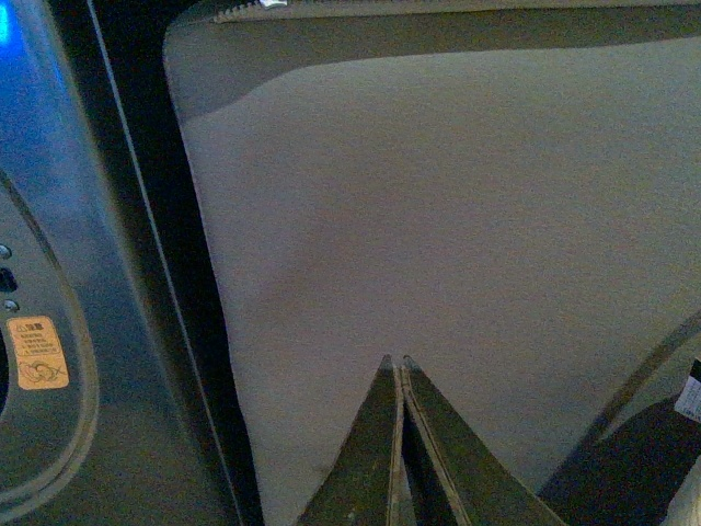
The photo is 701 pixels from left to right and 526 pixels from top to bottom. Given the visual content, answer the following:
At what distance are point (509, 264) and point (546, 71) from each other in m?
0.100

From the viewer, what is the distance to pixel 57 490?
336 millimetres

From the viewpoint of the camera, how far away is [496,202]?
227 mm

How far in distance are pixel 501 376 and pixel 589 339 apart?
2.31 inches

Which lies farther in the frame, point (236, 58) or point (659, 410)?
point (659, 410)

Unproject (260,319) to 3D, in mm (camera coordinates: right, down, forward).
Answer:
(-56, 32, 271)

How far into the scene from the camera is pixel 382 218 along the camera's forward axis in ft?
0.765

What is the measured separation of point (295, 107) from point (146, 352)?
6.69 inches

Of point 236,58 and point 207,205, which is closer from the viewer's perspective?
point 236,58

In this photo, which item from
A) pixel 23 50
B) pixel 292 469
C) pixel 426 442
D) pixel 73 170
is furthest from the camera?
pixel 292 469

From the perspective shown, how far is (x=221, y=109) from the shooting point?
0.211 metres

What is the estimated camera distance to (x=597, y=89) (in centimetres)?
20.0

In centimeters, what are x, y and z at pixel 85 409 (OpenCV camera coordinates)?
(-18.0, 9.6, 29.4)

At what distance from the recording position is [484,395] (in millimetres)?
293

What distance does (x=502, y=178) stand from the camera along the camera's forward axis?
220 mm

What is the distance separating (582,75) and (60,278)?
0.949 ft

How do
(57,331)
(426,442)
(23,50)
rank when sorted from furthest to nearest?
(57,331), (23,50), (426,442)

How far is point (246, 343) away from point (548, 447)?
22.9 cm

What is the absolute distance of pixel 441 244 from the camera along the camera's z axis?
0.240 metres

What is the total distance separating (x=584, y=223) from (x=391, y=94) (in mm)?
123

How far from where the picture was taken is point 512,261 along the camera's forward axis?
243 millimetres

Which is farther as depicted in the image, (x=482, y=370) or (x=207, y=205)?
(x=482, y=370)

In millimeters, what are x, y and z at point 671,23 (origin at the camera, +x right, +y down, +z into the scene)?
(139, -106, 188)
